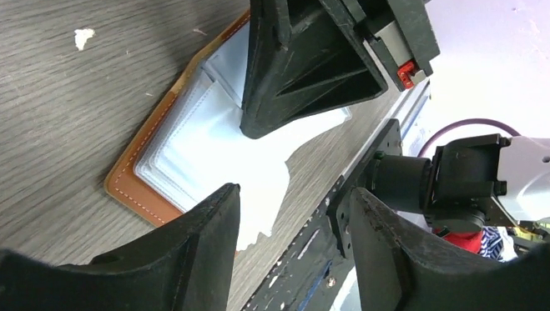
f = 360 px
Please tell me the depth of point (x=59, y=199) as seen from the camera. approx. 15.1 cm
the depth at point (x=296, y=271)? approx. 30.5 cm
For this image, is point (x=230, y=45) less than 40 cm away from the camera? yes
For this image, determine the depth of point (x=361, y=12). approx. 12.3 cm
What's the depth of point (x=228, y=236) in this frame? approx. 12.6 cm
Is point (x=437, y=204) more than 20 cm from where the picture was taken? yes
